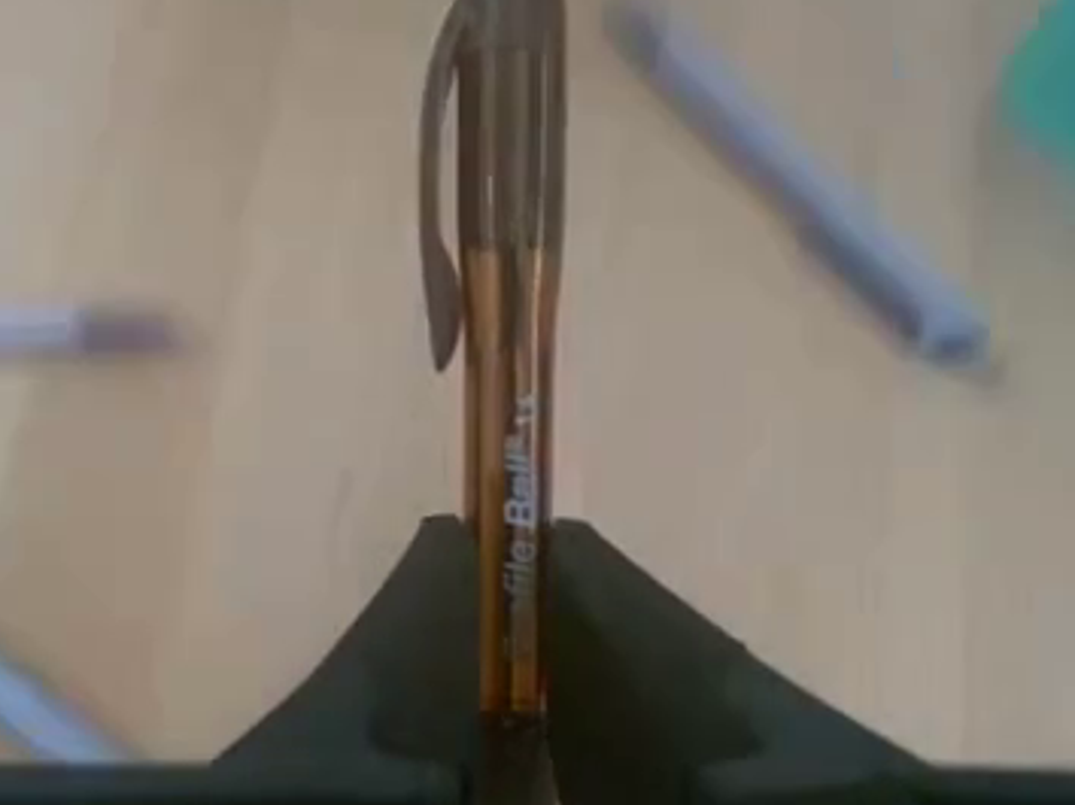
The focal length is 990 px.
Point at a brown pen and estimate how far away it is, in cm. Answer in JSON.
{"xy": [499, 53], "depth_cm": 8.8}
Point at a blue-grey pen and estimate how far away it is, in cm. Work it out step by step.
Position in the image: (876, 262)
Edge pixels: (616, 0), (979, 363)
Size in pixels = sqrt((979 - 616)^2 + (363 - 0)^2) = 513 px
Actual size: about 13.8 cm
Distance from the camera = focal length * actual size / size in pixels = 990 * 13.8 / 513 = 26.6 cm
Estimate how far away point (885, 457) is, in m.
0.244
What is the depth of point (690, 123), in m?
0.268
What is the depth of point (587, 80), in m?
0.271
